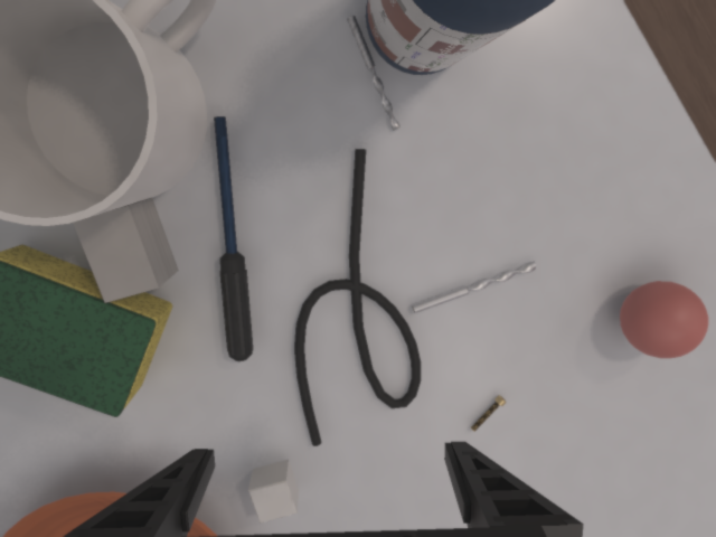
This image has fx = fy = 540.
(1) The sponge at pixel (74, 331) — depth in inches? No need to be exact.
Solution: Looks like 11in.
(2) Relative to the camera, is the mug at pixel (94, 106) farther off than the bolt at pixel (489, 412)? Yes or no?
Solution: no
(3) The screwdriver at pixel (232, 261) closer than 20in to the lens? Yes or no?
Solution: yes
(4) How much distance separates the camera from pixel (392, 72) in inches? No need to be exact.
Solution: 11in.
(5) How far off is the block at pixel (126, 250) from whoever took this picture in inches? No need to be exact.
Solution: About 10in from the camera.
(6) What's the length of the vector from the block at pixel (126, 250) to the bolt at pixel (489, 412) in inches? No need to be exact.
Solution: Around 9in, point to point.
(7) What distance is pixel (576, 506) from the camera at in inches? No need to be exact.
Solution: That's 14in.
